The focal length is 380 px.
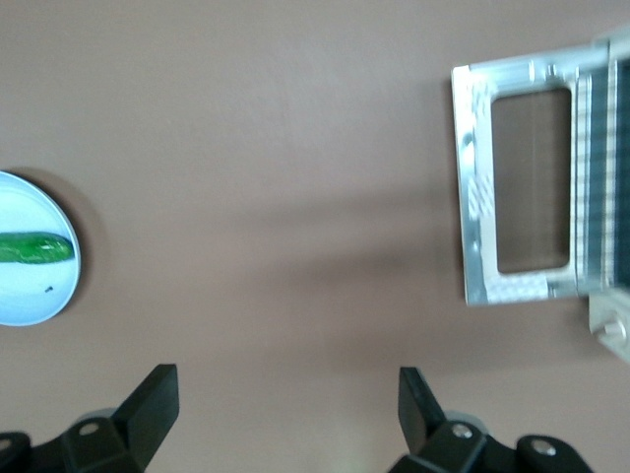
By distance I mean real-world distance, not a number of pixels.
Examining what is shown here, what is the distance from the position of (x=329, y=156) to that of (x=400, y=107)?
108mm

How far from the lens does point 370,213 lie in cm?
51.3

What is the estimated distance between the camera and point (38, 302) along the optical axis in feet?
1.853

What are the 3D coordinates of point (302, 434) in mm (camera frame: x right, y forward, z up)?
(-27, 603, -314)

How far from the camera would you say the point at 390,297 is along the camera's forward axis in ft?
1.769

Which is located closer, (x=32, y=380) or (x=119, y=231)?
(x=119, y=231)

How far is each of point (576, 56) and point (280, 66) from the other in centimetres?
34.4

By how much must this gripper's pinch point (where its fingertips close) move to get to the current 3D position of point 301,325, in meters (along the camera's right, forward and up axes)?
(-0.016, 0.402, -0.076)

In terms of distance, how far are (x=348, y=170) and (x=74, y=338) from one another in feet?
1.620

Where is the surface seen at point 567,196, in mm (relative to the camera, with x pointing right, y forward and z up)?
(326, 494, 53)

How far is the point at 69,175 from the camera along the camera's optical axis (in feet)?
1.718

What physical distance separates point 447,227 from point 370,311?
0.525 feet

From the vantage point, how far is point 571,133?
0.451 m

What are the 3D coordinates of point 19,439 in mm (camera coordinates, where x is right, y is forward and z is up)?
(-73, 91, -49)

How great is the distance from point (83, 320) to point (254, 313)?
0.880 feet

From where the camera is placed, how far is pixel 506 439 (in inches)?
23.03

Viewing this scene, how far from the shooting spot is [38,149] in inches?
20.35

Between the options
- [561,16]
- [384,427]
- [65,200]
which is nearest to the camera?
[561,16]

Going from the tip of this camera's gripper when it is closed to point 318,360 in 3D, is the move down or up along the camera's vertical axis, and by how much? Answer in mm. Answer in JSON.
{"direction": "down", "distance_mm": 131}

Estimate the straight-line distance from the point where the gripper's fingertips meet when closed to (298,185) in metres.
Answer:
0.375

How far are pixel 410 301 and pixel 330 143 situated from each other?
24.7 cm

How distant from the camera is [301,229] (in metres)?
0.522

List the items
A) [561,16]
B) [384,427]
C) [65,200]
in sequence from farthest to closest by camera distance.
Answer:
[384,427], [65,200], [561,16]

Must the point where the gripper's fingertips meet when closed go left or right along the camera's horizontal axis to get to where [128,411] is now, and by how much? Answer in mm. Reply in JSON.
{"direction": "left", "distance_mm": 44}

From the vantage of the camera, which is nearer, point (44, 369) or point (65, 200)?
point (65, 200)

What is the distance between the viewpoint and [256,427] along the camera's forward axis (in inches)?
23.81

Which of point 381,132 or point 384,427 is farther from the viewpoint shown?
point 384,427
